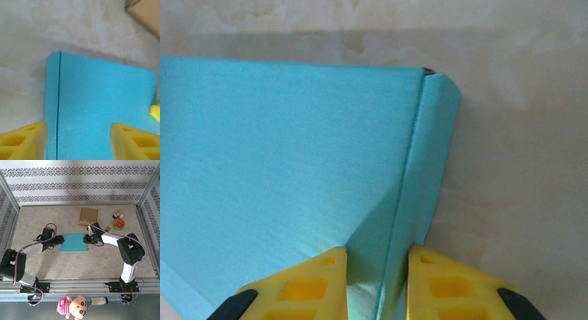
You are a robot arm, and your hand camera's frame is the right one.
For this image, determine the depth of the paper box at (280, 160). Roughly 10.7 centimeters.
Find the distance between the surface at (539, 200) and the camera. Roughly 8.5 centimeters.
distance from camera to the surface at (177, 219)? Roughly 15.4 centimeters.
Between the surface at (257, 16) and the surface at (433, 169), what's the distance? Roughly 14.1 centimeters.
